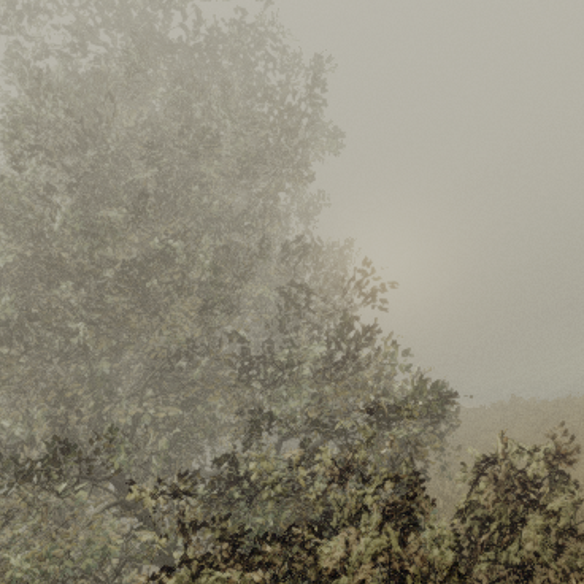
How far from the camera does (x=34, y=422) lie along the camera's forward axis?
945 cm

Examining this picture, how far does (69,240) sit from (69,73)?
14.3 feet

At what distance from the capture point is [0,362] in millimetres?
9042

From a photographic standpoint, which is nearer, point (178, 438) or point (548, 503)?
point (548, 503)

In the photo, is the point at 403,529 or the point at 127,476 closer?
the point at 403,529

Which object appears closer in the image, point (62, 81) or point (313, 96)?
point (62, 81)

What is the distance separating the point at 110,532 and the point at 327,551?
3.74 metres

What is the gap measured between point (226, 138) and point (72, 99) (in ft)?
16.4

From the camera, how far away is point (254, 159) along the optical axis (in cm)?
1166

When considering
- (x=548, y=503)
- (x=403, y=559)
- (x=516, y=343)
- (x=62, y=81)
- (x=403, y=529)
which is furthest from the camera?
(x=516, y=343)

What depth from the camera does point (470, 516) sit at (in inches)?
335

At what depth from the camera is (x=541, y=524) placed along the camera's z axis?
24.8ft

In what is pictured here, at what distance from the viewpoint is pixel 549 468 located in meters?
8.50

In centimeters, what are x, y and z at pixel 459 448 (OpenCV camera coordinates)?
(526, 488, 1539)

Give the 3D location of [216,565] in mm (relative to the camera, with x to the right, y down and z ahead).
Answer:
(-820, 3066, 5735)

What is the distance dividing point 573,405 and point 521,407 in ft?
13.6

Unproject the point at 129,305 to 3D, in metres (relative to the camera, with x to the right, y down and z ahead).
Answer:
(-2.78, 0.24, 9.08)

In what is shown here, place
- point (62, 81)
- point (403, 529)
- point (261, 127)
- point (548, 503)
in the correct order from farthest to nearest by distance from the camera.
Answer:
point (261, 127) > point (62, 81) > point (548, 503) > point (403, 529)

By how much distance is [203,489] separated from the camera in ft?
31.8

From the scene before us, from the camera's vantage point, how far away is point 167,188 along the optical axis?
10284mm
